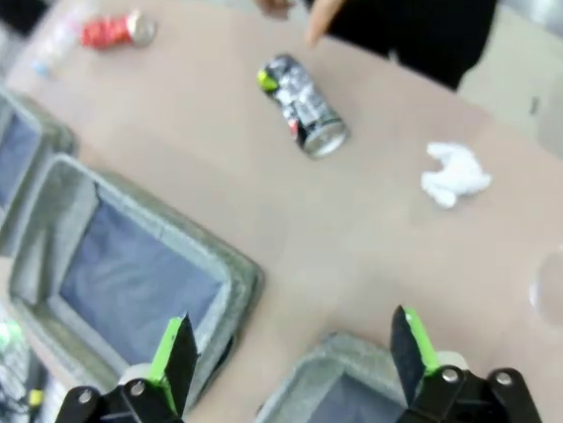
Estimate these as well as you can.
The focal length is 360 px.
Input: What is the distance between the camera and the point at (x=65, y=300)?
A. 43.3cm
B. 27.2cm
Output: A
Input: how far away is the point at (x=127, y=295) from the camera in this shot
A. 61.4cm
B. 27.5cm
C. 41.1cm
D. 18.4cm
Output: C
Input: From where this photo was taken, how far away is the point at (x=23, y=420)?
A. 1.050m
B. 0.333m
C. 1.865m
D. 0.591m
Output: D
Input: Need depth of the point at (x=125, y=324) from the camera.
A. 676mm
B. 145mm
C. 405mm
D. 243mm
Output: C
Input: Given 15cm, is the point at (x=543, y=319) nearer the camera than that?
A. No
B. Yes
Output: A
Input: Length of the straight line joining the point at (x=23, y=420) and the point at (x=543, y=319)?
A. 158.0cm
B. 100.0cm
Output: B
